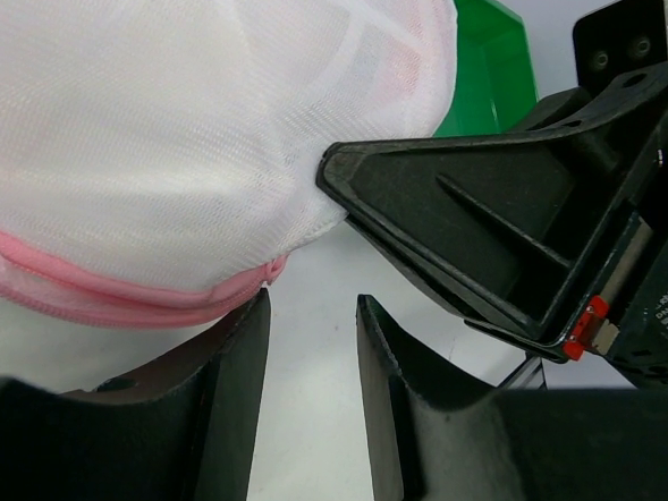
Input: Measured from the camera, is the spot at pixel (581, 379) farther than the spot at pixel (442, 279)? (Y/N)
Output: Y
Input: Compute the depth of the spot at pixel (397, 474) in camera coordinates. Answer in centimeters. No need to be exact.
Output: about 6 cm
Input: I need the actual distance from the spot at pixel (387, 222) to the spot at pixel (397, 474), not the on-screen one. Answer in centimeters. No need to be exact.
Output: about 7 cm
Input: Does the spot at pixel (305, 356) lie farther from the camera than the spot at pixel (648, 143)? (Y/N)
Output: Y
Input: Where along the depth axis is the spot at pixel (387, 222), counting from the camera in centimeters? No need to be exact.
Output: about 12 cm
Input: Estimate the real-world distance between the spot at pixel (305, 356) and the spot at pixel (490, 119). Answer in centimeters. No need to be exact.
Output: about 48 cm
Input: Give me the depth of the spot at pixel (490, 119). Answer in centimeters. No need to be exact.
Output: about 63 cm
